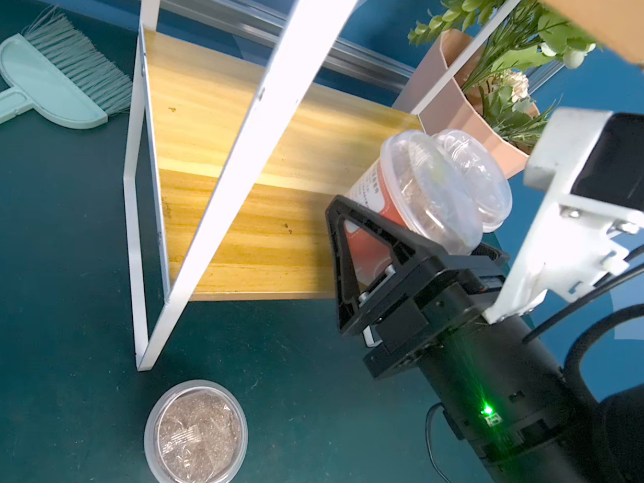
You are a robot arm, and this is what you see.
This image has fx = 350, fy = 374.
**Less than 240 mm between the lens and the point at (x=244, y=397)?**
No.

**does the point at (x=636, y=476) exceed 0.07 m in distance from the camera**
Yes.

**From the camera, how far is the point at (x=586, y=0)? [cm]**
Depth: 10.8 cm.

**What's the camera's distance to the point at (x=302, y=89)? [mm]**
Maybe 93 mm.

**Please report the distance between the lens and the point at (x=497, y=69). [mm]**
496 mm or so.

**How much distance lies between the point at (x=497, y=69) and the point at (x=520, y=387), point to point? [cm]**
approx 43.0 cm

